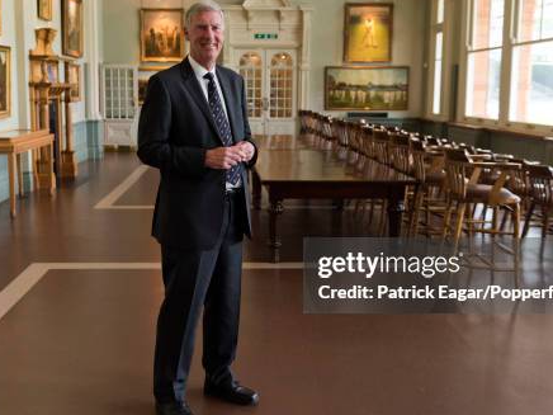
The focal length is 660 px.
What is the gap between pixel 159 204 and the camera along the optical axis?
319 centimetres

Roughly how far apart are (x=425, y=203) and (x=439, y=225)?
613 mm

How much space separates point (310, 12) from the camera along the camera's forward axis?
18279 millimetres

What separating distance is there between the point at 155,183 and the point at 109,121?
6899 millimetres

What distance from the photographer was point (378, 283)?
5.54 metres

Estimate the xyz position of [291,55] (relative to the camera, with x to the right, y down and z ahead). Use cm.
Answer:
(41, -432, 1861)

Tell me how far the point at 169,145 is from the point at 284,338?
1.96 metres

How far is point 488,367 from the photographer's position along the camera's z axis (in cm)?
411

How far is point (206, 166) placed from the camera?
2999 millimetres

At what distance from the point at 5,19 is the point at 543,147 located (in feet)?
30.2

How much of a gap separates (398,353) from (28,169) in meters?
8.27

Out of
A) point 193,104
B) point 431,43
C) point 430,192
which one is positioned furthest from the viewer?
point 431,43

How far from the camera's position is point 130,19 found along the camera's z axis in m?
18.1

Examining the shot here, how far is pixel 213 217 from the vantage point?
3121 millimetres

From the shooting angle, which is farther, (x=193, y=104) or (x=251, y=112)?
(x=251, y=112)

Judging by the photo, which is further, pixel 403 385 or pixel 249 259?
pixel 249 259

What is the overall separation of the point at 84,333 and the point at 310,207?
5725 mm

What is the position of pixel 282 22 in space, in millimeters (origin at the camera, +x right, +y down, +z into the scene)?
(158, -5183, 18298)

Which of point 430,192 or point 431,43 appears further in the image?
point 431,43

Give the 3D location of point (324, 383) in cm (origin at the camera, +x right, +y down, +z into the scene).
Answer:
(27, 100, 380)

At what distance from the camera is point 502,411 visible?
11.6 ft

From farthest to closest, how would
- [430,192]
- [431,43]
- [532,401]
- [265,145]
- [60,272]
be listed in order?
1. [431,43]
2. [265,145]
3. [430,192]
4. [60,272]
5. [532,401]

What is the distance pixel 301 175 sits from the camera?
675 centimetres
